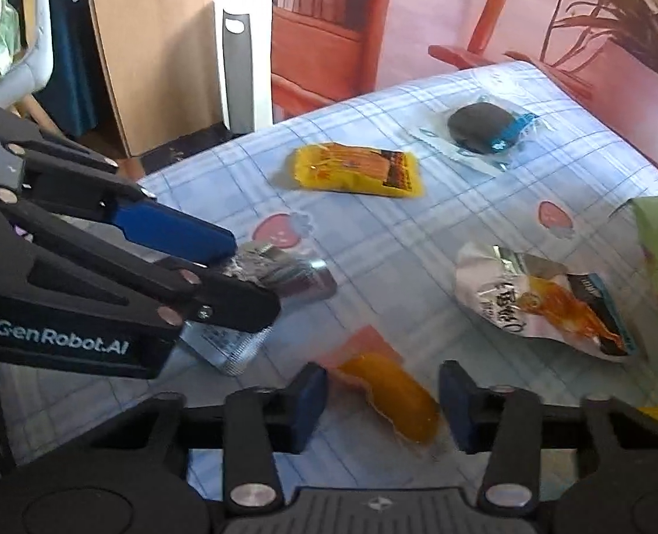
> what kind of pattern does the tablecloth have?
a blue and white plaid with strawberries
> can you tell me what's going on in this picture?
black robot grippers are reaching over a plaid-covered table with several small wrapped snacks scattered on it.
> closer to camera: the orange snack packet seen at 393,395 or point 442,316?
the orange snack packet seen at 393,395
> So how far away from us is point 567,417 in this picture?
7.6 cm
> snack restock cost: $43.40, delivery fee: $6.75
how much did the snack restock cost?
$43.40
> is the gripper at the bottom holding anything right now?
its jaws are open around a small orange-brown packaged item, but it doesn't look firmly gripped yet.
